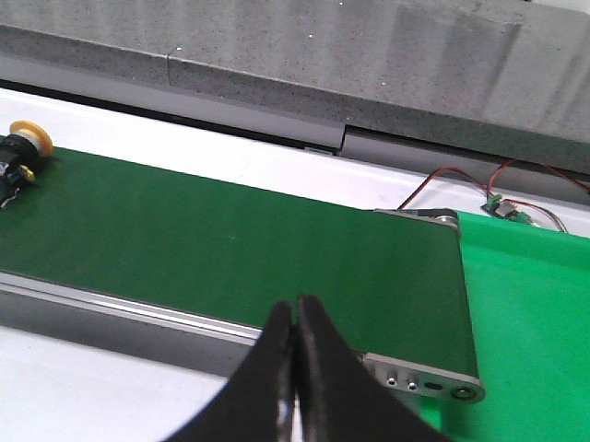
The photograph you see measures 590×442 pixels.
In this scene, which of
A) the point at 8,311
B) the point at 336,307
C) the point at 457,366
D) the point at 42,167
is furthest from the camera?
the point at 42,167

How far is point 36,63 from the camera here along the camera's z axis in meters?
0.570

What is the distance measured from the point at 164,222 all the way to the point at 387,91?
1.018 feet

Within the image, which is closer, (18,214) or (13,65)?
(18,214)

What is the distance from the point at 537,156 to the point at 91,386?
50.3 centimetres

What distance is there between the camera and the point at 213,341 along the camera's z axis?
322mm

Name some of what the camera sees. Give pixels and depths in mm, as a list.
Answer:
- button (17, 166): 375 mm

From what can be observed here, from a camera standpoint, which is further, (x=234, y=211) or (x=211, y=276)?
(x=234, y=211)

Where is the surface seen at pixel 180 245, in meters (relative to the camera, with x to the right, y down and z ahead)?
(-0.094, 0.027, 0.359)

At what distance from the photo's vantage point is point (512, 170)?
1.820 ft

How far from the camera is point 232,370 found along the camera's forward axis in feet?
1.165

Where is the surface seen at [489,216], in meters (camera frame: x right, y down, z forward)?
(0.203, 0.006, 0.484)

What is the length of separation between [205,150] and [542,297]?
408 millimetres

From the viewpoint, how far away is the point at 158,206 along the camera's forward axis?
388 mm

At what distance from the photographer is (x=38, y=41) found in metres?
0.547

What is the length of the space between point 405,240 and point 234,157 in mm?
261

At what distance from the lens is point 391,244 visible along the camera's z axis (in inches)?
15.12

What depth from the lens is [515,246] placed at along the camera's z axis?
47.7 cm
